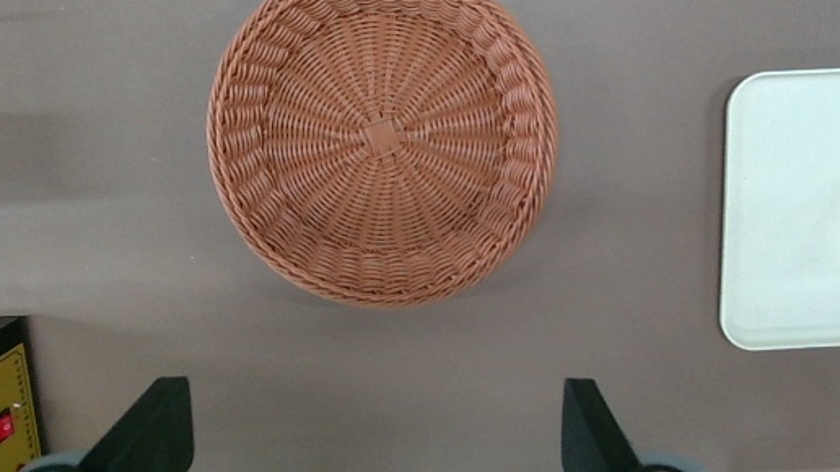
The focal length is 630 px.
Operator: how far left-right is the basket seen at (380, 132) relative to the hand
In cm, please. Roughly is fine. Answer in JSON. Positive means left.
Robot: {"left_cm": 3}
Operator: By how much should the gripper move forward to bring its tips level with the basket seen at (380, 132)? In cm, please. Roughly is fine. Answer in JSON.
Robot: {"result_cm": 42}
